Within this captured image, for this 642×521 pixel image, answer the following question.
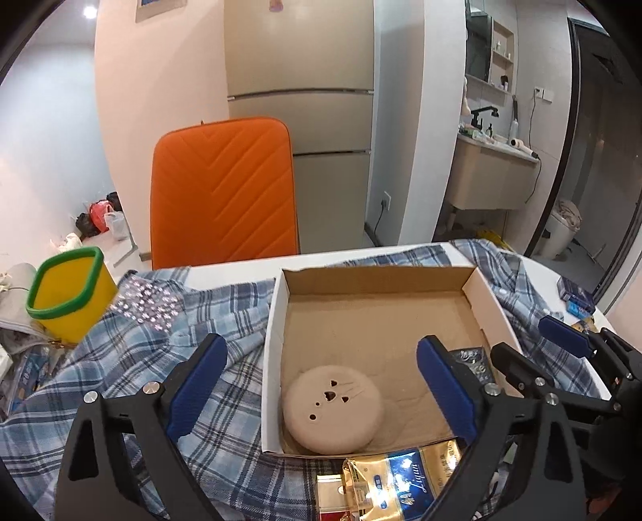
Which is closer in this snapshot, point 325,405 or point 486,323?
point 325,405

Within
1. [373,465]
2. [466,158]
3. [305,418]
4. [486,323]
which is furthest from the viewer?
[466,158]

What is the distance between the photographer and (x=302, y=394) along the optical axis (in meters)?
0.184

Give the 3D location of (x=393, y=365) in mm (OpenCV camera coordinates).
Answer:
(72, 96, 219)

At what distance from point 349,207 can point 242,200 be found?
634 mm

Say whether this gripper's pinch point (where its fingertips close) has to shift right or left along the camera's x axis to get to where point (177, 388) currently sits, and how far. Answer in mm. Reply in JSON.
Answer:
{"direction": "left", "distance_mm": 49}

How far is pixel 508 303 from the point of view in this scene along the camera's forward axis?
23.6 cm

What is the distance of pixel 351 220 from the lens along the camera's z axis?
1.075 meters

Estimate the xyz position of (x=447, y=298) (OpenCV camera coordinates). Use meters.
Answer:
(0.161, 0.039, 0.280)

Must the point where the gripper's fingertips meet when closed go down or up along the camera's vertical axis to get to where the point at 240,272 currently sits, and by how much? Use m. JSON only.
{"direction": "up", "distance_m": 0.028}

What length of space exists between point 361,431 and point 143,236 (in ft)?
6.020

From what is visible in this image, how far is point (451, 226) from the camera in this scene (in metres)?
1.730

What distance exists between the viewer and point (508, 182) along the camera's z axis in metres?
1.136

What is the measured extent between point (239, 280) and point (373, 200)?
137.1cm

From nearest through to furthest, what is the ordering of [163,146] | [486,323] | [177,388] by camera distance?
[177,388] → [486,323] → [163,146]

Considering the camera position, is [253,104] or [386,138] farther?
[386,138]

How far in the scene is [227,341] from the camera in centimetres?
23.9

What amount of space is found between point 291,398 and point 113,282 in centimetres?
28.2

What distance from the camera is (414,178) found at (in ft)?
3.486

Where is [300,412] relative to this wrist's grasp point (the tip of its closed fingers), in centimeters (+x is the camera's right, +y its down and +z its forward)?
(-1.5, 8.0, 4.0)

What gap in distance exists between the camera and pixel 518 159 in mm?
1028

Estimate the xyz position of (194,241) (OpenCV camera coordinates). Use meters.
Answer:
(-0.296, -0.061, 0.525)

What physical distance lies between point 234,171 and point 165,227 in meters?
0.227

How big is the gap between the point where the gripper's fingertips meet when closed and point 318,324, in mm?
127

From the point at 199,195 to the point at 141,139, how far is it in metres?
1.105

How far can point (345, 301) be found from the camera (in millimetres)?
278

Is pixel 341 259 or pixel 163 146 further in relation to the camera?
pixel 163 146
